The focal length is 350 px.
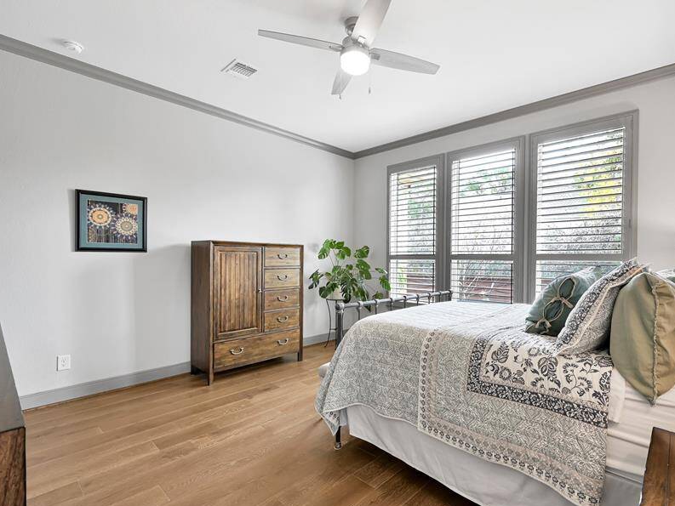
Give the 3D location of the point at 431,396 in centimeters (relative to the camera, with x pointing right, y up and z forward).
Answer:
(48, -72, 169)

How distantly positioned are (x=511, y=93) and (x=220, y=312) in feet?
11.4

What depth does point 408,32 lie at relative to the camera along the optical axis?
8.06 feet

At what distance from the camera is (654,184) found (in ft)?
8.84

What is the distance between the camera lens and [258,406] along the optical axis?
9.49 feet

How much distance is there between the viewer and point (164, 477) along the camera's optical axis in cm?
201

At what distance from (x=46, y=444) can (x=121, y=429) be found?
1.26 feet

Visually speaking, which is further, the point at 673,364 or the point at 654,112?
the point at 654,112

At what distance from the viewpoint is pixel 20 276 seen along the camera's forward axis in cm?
295

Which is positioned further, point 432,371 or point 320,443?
point 320,443

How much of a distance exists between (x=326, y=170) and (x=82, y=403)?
12.0 ft

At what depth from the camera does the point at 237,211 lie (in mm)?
4179

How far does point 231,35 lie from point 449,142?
2654 millimetres

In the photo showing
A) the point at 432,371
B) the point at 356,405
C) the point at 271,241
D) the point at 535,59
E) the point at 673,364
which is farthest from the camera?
the point at 271,241

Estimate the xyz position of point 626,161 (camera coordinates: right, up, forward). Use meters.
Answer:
(2.52, 0.80, 2.84)

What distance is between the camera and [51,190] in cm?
309

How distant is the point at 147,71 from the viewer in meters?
3.22

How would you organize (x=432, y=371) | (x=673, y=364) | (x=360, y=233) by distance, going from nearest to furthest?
1. (x=673, y=364)
2. (x=432, y=371)
3. (x=360, y=233)

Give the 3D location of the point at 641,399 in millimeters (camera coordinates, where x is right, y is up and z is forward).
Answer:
(1102, -531, 1152)

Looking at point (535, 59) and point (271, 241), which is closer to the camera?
point (535, 59)

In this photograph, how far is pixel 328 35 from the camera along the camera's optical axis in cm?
256

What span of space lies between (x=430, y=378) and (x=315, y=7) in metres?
2.31

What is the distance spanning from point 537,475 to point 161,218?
142 inches
